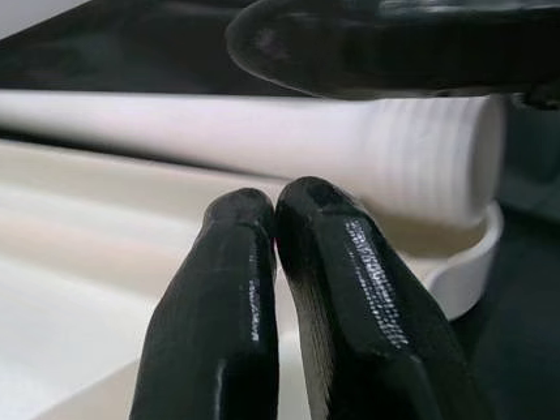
- Which of the spot at (387, 51) and the spot at (478, 325) is at the front, depth-wise?
1: the spot at (387, 51)
2: the spot at (478, 325)
- 1: the spot at (387, 51)
- What distance is the spot at (135, 209) from the camera at?
1: 0.790 m
2: 0.441 m
3: 0.246 m
- 3: 0.246 m
- Does the gap between the lens and the spot at (86, 270) exceed 0.57 m?
1: Yes
2: No
- 2: No
